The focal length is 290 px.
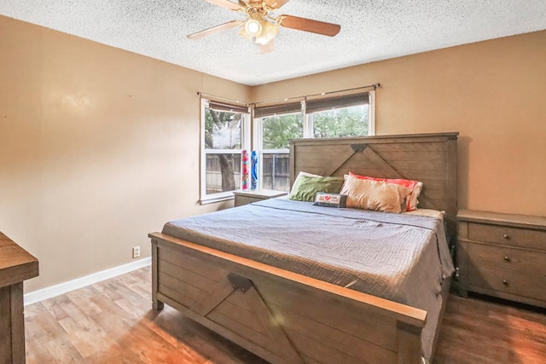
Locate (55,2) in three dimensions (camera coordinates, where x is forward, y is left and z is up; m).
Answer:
(2.09, 1.58, 1.30)

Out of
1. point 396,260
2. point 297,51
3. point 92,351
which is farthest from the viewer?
point 297,51

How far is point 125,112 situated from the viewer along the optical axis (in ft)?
9.98

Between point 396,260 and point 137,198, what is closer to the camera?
point 396,260

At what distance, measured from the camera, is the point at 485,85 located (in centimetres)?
277

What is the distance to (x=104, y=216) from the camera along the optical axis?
2.93 m

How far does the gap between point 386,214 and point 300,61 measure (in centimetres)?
200

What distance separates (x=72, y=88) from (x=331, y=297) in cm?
286

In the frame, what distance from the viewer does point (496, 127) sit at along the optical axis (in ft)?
8.95

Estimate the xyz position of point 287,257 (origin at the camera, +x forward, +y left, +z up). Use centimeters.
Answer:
(161, -8, -42)

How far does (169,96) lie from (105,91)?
28.3 inches

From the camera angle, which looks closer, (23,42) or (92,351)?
(92,351)

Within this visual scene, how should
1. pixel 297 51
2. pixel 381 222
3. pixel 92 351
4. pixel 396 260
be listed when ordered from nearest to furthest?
pixel 396 260, pixel 92 351, pixel 381 222, pixel 297 51

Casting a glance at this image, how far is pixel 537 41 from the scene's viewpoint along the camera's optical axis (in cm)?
255

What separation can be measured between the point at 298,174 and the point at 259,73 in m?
1.45

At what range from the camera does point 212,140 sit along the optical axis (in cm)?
411

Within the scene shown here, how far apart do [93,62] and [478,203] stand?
13.1 ft

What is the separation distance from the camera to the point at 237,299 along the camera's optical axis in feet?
5.79

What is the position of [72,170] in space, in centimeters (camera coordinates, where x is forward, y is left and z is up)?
(268, 187, 11)

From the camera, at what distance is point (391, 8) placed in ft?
7.14

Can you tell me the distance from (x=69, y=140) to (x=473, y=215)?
3.72 meters

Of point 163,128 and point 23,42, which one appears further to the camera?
point 163,128

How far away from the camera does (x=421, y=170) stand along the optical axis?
117 inches
